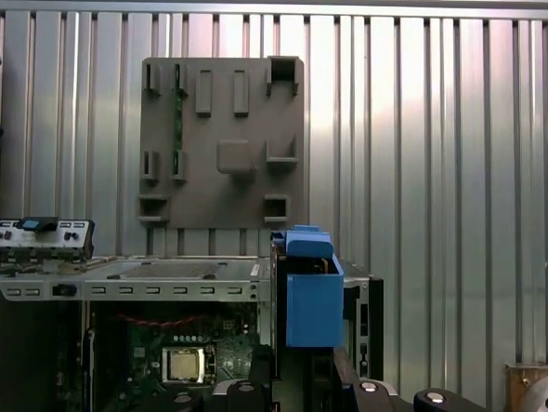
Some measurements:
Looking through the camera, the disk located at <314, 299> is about 12 centimeters away.
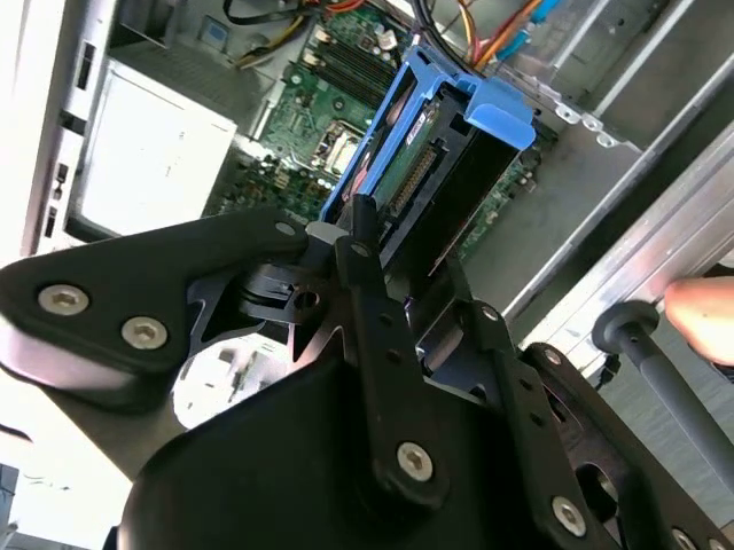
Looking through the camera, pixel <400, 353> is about 9 centimeters away.
